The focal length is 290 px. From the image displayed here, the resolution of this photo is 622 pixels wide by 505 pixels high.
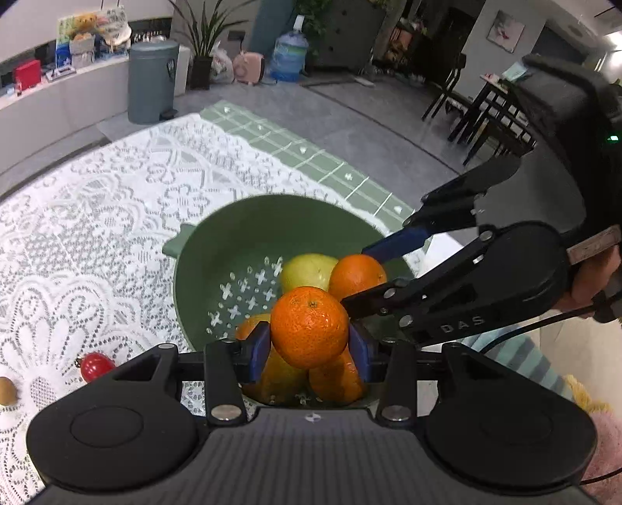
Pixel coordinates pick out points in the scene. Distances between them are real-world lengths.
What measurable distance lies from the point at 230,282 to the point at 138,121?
136.5 cm

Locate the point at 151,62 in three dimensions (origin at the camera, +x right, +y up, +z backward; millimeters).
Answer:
(-712, 876, -917)

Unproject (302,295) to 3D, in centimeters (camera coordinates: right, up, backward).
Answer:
(-0.5, -1.8, -14.9)

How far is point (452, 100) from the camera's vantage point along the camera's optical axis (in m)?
2.639

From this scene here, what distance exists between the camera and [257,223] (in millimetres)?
266

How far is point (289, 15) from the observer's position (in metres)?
1.815

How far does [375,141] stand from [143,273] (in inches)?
67.85

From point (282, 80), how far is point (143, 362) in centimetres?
243.4

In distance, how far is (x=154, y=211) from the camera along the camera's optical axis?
1.022 ft

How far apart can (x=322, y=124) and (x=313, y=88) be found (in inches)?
28.97

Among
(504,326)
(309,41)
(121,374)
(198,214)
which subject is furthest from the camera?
(309,41)

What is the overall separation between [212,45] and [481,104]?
2552 mm

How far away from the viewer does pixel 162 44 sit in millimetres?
918

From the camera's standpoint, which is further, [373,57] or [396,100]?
[373,57]

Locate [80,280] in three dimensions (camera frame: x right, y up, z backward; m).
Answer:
(-0.236, -0.021, -0.226)

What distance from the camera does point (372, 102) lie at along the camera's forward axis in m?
2.316

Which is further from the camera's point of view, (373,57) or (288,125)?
(373,57)

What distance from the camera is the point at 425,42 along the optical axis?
3.777 meters

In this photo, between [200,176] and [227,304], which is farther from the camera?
[200,176]

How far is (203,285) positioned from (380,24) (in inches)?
143.22

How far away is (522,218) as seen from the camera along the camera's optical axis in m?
0.115

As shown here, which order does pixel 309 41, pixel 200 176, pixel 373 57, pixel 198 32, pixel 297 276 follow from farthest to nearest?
pixel 373 57 → pixel 309 41 → pixel 198 32 → pixel 200 176 → pixel 297 276

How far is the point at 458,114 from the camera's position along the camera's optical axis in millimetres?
2678
